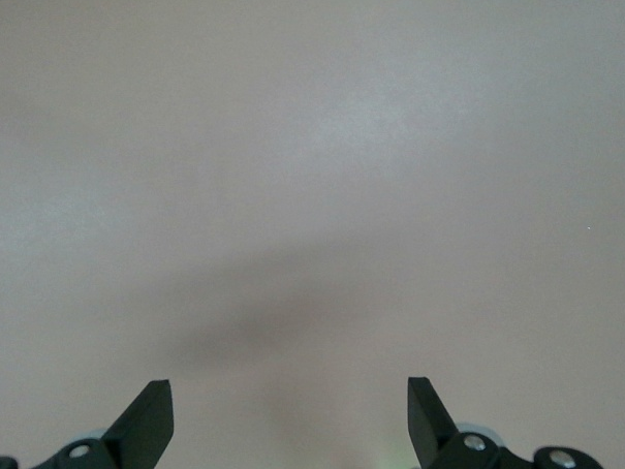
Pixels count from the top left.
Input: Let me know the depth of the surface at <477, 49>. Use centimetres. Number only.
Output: 58.5
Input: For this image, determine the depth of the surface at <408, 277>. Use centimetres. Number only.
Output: 63.2
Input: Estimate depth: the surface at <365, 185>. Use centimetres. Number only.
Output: 61.7
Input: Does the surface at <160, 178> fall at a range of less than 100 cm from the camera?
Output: Yes.
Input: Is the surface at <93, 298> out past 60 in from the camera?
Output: No.
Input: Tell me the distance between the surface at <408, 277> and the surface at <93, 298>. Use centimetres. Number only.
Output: 51.7
